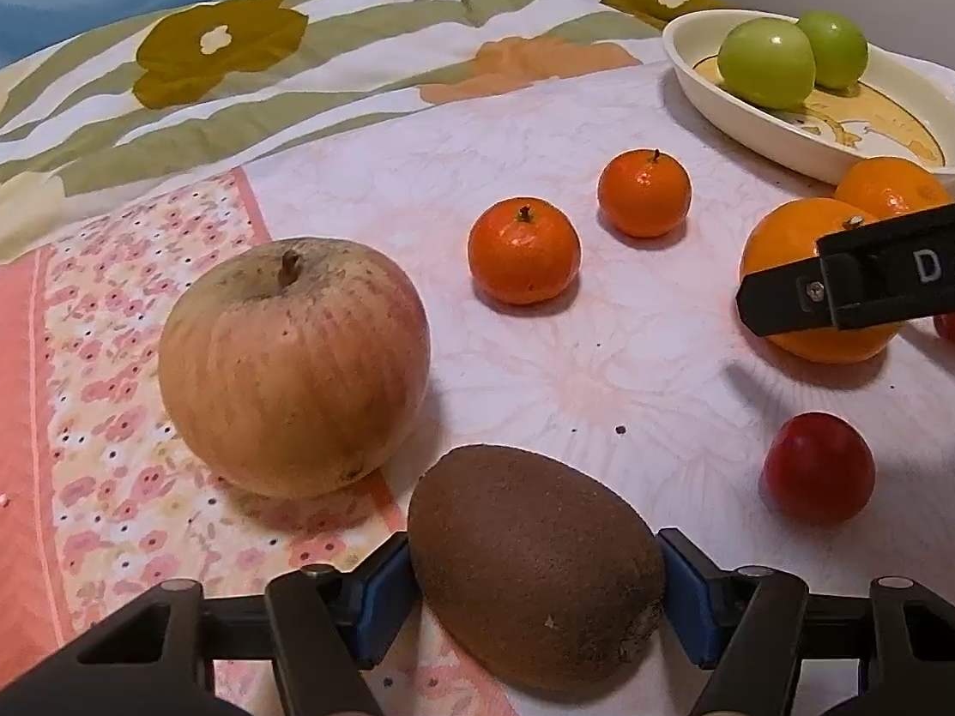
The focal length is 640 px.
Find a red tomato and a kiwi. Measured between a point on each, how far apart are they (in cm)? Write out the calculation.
Red tomato: at (818, 468), depth ≈ 15.9 cm
Kiwi: at (537, 568), depth ≈ 12.2 cm
Offset in the image plane ≈ 7.6 cm
Depth offset = 15.9 - 12.2 = 3.7 cm
Straight-line distance = √(offset in the image plane² + depth offset²) = √(7.6² + 3.7²) = 8.5 cm
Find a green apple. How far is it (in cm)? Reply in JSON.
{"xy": [765, 62], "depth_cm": 28.8}
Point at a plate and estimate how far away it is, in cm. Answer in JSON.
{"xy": [894, 111], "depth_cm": 33.8}
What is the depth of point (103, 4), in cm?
89.3
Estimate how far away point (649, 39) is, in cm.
75.6
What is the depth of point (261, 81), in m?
0.659
